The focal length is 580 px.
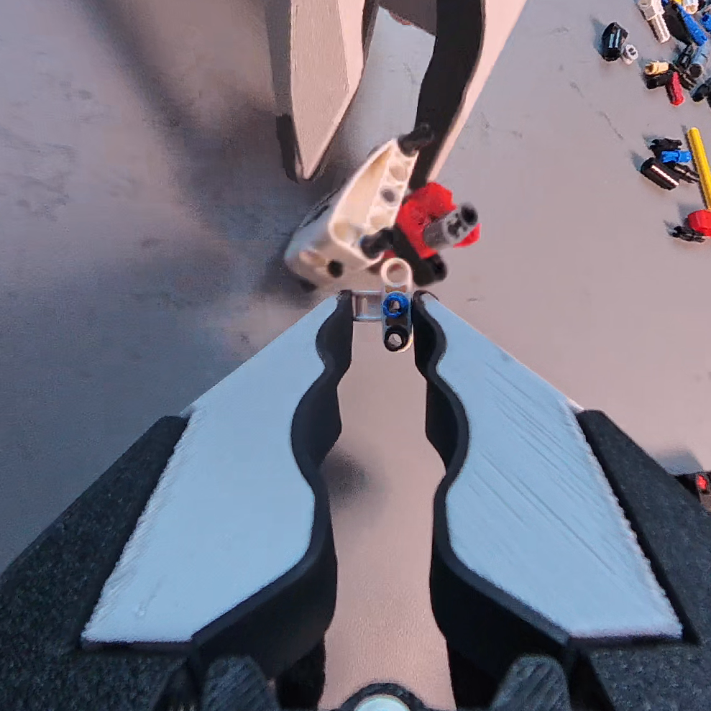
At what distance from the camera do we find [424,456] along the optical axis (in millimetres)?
167

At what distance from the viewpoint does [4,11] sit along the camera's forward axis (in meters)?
0.149

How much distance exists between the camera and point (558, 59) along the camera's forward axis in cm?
23.3

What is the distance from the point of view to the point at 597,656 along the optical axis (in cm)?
6.0

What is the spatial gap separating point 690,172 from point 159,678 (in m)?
0.275

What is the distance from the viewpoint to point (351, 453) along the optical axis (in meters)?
0.158

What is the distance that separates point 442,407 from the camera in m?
0.102

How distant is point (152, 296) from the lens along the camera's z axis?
0.482 feet

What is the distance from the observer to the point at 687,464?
210mm

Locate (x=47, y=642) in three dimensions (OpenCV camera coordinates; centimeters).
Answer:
(-3.3, 3.1, 6.5)

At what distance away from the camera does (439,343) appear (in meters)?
0.116

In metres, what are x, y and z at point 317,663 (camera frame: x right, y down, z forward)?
(-0.008, 0.075, 0.141)

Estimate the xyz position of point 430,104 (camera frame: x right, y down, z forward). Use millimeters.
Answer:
(22, -67, 156)
